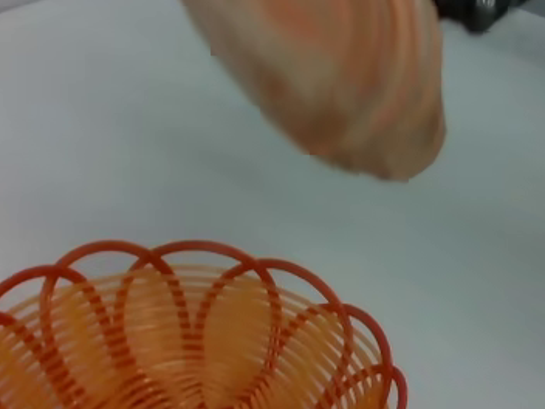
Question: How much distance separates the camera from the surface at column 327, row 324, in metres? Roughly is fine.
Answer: Approximately 0.33 metres.

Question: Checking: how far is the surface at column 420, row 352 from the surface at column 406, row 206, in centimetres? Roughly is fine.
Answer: My estimate is 11 centimetres.

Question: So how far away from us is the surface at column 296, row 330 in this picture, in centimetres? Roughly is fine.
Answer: About 33 centimetres.

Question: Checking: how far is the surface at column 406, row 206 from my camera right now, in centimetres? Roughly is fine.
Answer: Close to 48 centimetres.

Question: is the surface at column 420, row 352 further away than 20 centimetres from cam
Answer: Yes.

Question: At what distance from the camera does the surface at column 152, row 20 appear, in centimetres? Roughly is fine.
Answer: 59 centimetres, roughly.

